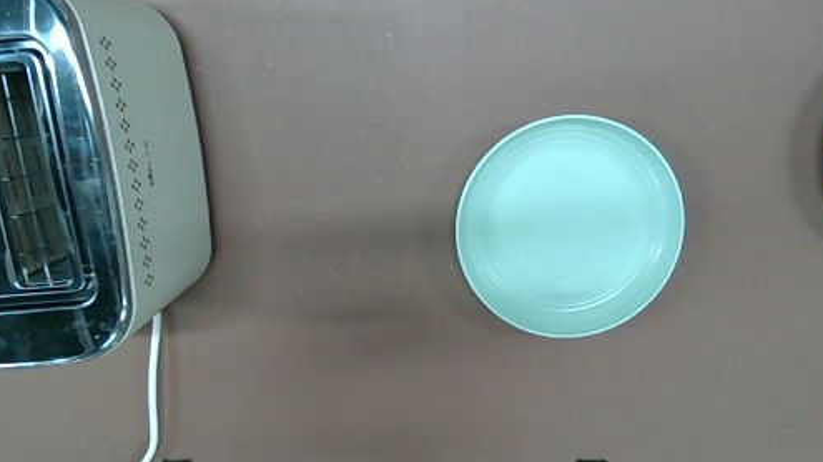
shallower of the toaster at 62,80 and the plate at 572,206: The toaster.
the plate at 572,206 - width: 20.0 cm.
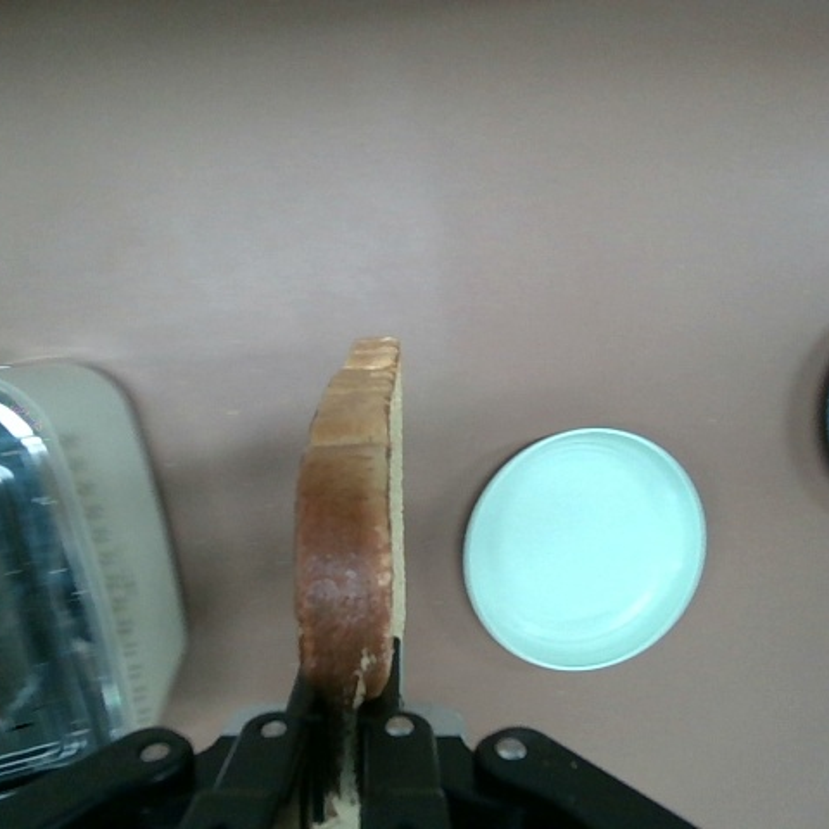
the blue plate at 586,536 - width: 20.1 cm.
